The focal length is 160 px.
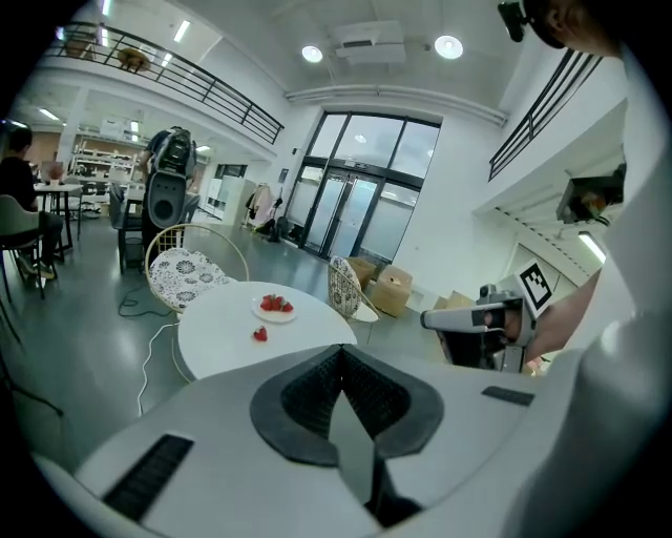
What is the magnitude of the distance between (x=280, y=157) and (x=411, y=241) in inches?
176.95

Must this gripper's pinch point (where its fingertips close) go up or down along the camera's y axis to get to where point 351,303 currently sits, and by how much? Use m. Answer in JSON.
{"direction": "down", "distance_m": 0.165}

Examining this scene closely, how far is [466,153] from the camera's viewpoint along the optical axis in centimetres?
242.9

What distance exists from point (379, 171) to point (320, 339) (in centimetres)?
406.9

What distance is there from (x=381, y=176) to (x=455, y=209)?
6.028ft

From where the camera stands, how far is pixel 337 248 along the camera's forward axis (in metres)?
4.09

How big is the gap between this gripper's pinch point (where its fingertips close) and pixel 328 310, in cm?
50.6

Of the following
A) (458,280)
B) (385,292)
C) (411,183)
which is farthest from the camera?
(411,183)

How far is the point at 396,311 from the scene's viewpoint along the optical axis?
240.3cm

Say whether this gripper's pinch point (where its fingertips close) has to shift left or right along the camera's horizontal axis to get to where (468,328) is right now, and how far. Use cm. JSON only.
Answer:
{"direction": "right", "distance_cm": 14.4}

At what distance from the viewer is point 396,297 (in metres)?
2.37

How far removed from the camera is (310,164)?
4.17 meters

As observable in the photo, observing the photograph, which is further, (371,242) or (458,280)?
(371,242)

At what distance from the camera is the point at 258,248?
3.43 m

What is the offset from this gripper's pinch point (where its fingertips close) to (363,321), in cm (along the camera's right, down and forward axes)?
(15.4, 30.2, 88.3)

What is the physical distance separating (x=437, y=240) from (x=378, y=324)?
2.15 metres

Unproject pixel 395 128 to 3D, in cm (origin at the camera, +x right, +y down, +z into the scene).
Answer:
(145.0, -354.8, 319.9)

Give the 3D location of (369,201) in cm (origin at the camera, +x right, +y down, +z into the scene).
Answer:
(73.8, -159.7, 369.0)

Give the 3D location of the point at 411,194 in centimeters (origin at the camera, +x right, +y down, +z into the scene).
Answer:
(167.0, -165.8, 331.6)

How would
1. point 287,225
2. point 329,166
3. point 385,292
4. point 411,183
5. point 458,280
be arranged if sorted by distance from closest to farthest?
point 385,292
point 458,280
point 411,183
point 329,166
point 287,225

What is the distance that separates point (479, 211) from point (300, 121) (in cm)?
544.1

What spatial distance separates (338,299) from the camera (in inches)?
40.03

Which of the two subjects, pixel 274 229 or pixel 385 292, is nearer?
pixel 385 292

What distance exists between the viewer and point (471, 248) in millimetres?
2639

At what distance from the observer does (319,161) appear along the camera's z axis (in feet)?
13.18

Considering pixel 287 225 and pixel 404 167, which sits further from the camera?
pixel 287 225

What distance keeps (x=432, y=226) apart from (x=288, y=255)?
128.18 inches
